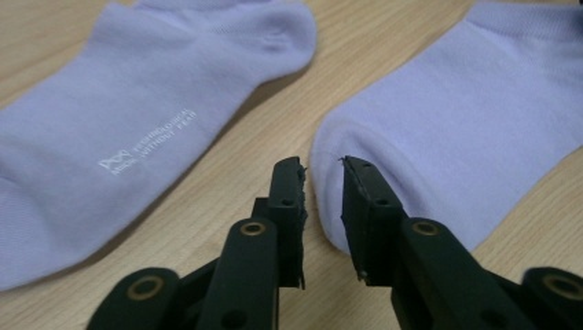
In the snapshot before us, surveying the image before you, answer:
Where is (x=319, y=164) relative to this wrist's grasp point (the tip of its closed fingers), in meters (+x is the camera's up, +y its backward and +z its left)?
(0.008, -0.005, -0.001)

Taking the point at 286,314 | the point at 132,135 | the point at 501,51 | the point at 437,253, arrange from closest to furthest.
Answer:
the point at 437,253 < the point at 286,314 < the point at 132,135 < the point at 501,51

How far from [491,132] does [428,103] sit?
3.3 centimetres

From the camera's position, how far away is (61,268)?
0.109 meters

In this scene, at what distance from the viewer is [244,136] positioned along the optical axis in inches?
5.33

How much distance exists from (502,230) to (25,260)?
18.7 centimetres

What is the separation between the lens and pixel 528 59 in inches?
6.29

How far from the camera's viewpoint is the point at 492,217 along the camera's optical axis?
128 millimetres

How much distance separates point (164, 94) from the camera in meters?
0.140

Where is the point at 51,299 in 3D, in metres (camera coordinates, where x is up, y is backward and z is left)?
(-0.049, -0.108, 0.088)

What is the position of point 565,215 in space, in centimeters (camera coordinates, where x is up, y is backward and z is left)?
(-2.2, -13.0, -12.1)

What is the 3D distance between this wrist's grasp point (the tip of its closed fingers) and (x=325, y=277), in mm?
36

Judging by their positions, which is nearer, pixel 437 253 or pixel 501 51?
pixel 437 253

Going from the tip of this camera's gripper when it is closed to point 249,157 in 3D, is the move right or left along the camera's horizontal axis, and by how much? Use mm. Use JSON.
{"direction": "left", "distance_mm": 28}

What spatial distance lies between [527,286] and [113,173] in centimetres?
13.8

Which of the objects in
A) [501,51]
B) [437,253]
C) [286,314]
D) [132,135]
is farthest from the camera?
[501,51]

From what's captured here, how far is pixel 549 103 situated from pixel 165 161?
0.189m

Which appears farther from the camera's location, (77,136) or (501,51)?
(501,51)

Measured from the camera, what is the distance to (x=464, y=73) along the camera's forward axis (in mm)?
154

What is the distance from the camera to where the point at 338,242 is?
0.118m

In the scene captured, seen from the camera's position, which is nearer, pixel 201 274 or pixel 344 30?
pixel 201 274

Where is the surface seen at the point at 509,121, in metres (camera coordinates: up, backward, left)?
(0.022, -0.146, -0.107)

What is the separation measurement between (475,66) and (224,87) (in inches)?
5.12

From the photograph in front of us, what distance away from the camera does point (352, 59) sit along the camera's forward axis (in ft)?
0.505

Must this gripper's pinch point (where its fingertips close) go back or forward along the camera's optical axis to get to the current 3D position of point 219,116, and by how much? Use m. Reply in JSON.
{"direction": "forward", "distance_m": 0.019}

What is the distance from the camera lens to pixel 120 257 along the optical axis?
0.114 m
